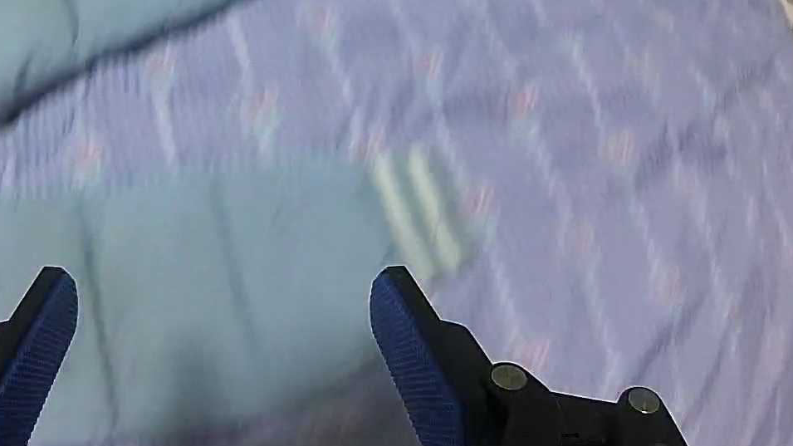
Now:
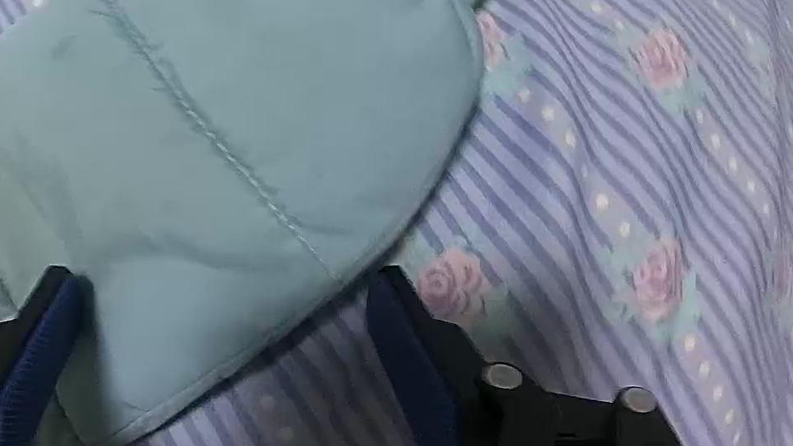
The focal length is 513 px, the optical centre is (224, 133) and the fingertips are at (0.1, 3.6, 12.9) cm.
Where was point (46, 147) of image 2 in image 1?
[156, 286]
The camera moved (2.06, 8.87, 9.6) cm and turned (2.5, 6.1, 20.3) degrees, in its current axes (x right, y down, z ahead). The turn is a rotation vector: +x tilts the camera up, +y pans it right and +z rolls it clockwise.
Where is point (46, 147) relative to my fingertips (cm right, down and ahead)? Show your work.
Match in image 1: (156, 286)
Lens distortion: small
Without the rotation = (156, 286) rotated by (-2.5, -6.1, -20.3) degrees = (163, 337)
Parallax in y = 337 - 147 = 190 px
Pixels from centre = 337 - 133 = 204 px
Depth = (focal length * move down - pixels from centre * move ahead) / parallax = (513 * 8.87 - 204 * 9.6) / 190 = (4550.31 - 1958.4) / 190 = 2591.91 / 190 = 13.6 cm
Right of the camera ~ -4.9 cm
Down from the camera ~ 0.4 cm
Offset = (right, down, depth) - fingertips = (-4.9, 0.4, 13.6) - (0.1, 3.6, 12.9) = (-5.0, -3.2, 0.7) cm
Between the fingers? no
